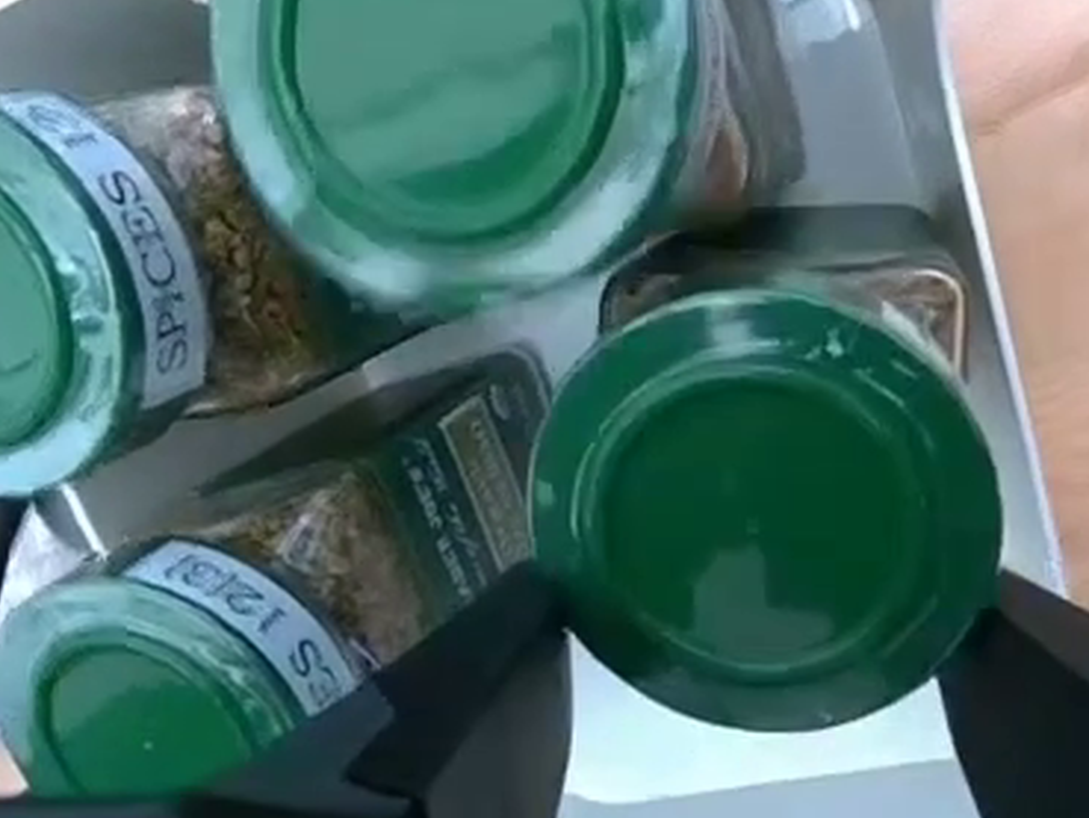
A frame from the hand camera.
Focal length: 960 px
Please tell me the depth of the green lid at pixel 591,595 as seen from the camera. 91 millimeters.
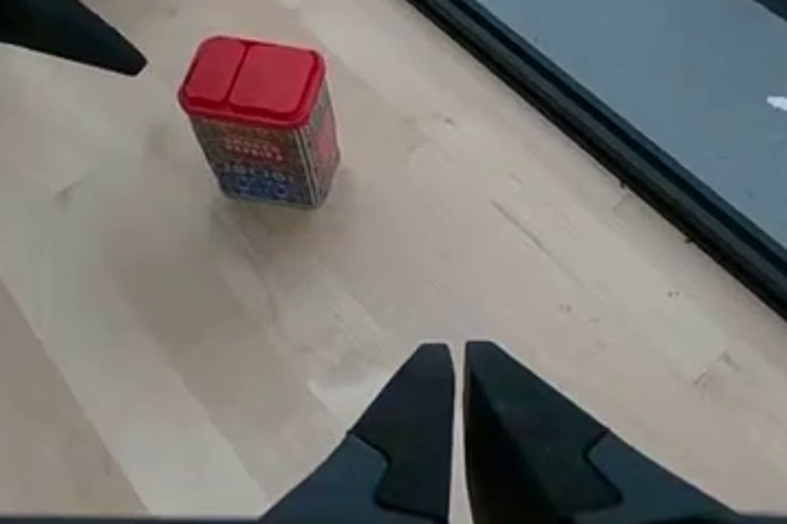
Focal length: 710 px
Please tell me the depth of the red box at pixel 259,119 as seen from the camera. 335 millimeters.
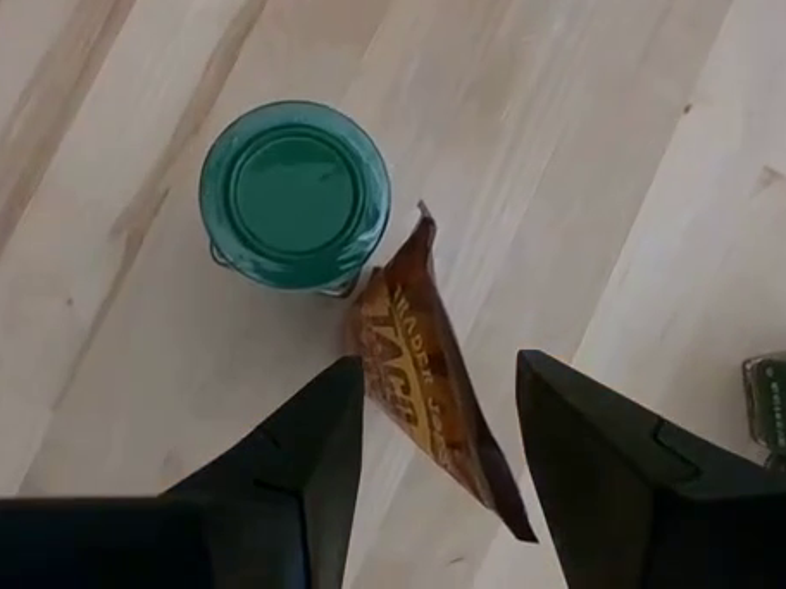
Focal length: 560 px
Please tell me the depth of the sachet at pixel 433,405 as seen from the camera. 137 millimeters.
